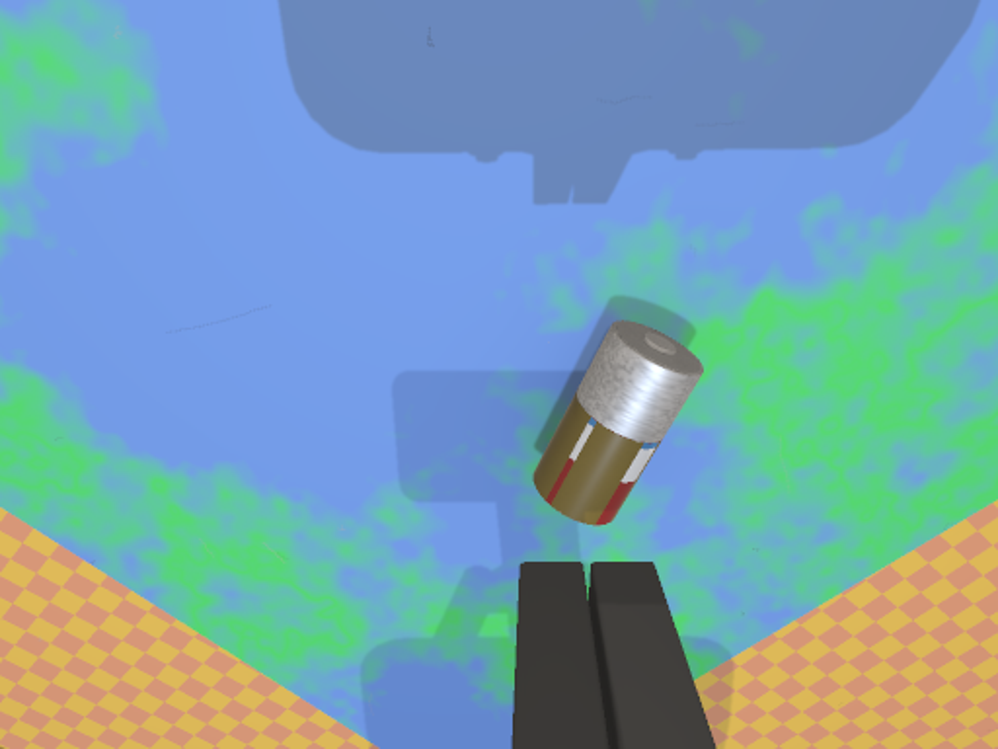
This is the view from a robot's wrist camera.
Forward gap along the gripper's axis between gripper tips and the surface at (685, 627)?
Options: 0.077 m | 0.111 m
0.111 m
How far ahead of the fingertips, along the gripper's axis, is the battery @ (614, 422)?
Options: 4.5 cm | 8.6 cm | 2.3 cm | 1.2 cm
8.6 cm
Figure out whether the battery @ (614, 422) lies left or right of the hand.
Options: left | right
right
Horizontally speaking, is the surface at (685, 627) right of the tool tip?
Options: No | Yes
Yes
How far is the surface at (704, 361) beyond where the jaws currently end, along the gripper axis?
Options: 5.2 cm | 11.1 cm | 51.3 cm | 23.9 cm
11.1 cm
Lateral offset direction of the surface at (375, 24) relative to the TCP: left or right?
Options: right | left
left
